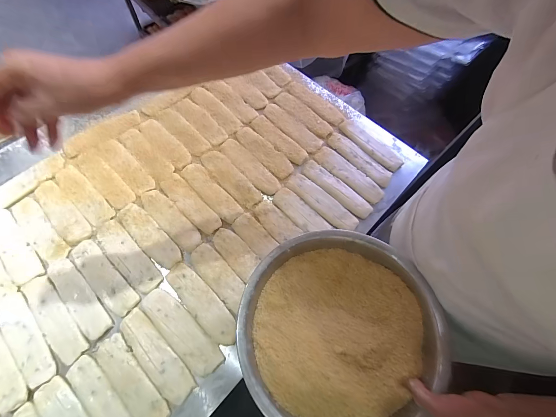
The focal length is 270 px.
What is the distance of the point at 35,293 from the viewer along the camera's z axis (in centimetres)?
52.3

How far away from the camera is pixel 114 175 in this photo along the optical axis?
64.8 cm

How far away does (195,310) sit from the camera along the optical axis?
52.2cm

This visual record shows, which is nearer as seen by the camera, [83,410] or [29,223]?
[83,410]

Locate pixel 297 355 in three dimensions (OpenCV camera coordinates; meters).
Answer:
(0.032, 0.241, 0.435)

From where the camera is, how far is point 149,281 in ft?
1.794

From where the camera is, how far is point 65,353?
48.7 cm

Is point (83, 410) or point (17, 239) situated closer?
point (83, 410)

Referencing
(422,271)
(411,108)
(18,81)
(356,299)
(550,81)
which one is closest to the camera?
(550,81)

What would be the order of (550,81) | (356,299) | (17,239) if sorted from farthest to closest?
1. (17,239)
2. (356,299)
3. (550,81)

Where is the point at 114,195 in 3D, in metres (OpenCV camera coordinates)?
(-0.387, -0.031, 0.626)

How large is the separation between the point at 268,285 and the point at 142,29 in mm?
2208

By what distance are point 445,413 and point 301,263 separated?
295 mm

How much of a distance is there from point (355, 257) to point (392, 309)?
0.112m

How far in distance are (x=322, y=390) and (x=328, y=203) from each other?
37.9 cm

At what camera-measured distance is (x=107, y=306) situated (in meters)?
0.525

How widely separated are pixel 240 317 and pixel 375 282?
256mm

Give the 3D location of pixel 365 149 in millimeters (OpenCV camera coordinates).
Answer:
(237, -161, 720)

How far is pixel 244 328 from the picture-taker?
1.460ft

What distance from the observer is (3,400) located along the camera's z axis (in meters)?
0.453

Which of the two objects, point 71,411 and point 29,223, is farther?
point 29,223

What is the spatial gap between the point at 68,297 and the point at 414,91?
4.017 feet

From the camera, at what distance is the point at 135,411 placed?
0.455m
